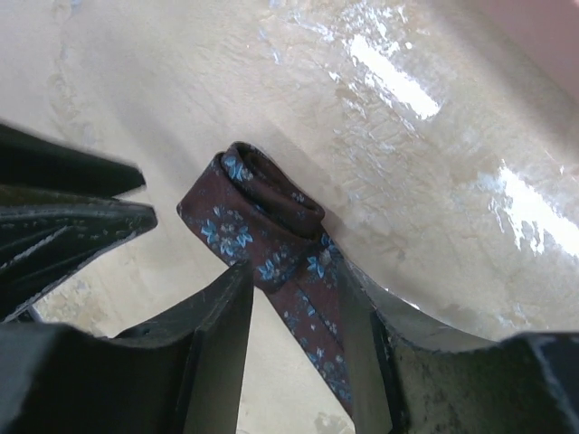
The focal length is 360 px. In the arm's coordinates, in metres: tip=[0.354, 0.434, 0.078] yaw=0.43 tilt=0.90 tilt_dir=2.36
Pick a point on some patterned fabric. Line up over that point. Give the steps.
Patterned fabric: at (244, 208)
Spot straight below the gripper: (332, 250)
Offset right in the image ≈ -0.034 m
Offset up in the image ≈ 0.023 m
Image right, in the arm's axes = (cos(yaw), sin(yaw)) = (cos(0.43), sin(0.43)) = (0.909, 0.417)
Image up, in the arm's axes = (-sin(yaw), cos(yaw)) = (-0.417, 0.909)
Move = offset right · image right + offset up · image up = -0.034 · (0.909, 0.417) + 0.023 · (-0.417, 0.909) = (-0.040, 0.007) m
New position = tip + move = (0.354, 0.434) + (-0.040, 0.007) = (0.314, 0.441) m
Length of the move = √((-0.040)² + 0.007²) = 0.041 m
Already lined up (within 0.02 m)? 0.041 ≥ 0.02, so no
